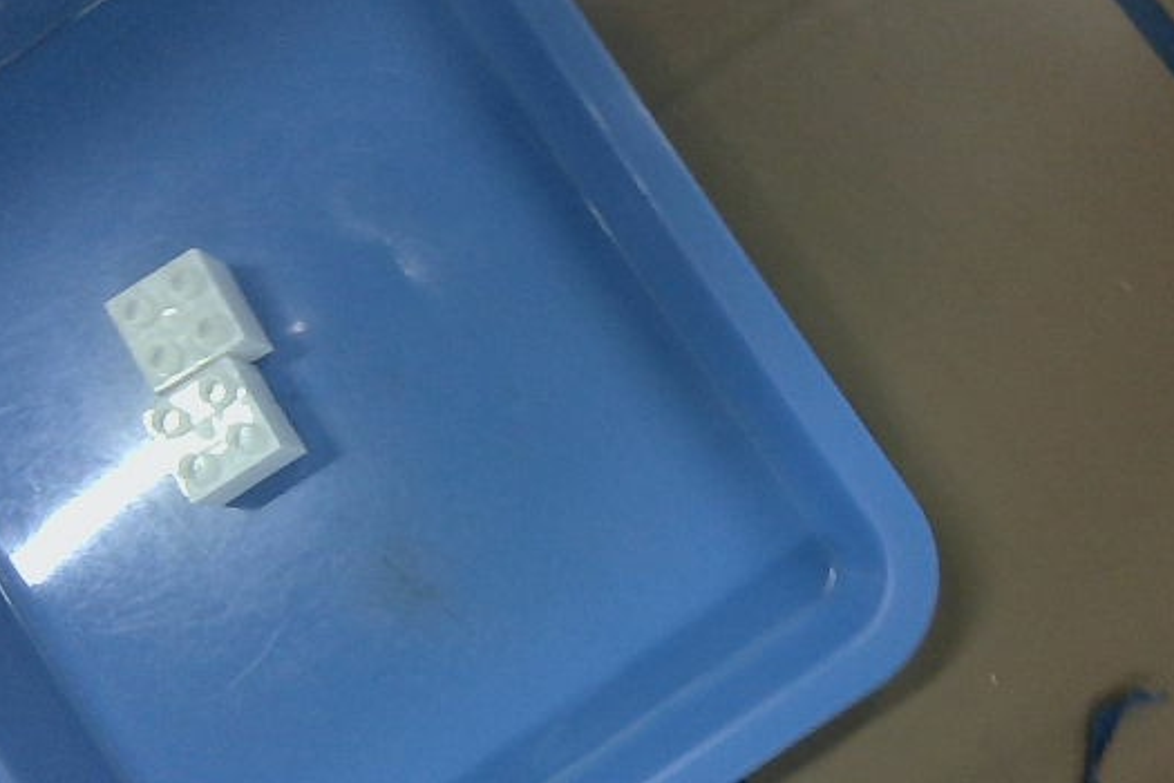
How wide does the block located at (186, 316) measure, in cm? approximately 4 cm
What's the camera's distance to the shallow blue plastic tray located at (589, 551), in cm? approximately 31 cm
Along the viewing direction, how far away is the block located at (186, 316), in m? approximately 0.30 m
